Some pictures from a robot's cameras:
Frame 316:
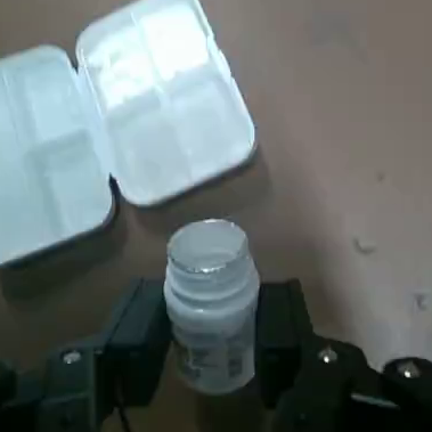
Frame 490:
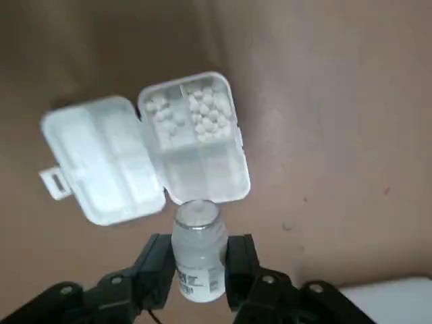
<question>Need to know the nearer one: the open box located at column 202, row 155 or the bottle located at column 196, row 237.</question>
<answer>the bottle</answer>
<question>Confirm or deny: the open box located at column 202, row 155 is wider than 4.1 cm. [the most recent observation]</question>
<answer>yes</answer>
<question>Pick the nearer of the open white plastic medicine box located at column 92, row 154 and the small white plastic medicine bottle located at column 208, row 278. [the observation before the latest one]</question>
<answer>the small white plastic medicine bottle</answer>
